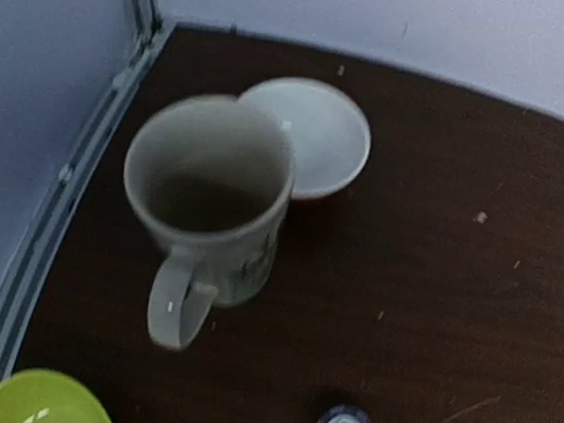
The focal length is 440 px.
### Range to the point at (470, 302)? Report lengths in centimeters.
34.7

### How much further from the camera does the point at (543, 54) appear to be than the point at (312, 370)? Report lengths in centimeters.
10.3

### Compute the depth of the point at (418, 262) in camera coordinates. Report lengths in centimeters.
36.3

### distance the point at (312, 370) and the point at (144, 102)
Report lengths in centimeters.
30.8

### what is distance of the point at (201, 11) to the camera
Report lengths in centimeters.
49.9

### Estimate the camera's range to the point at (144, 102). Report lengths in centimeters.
43.5

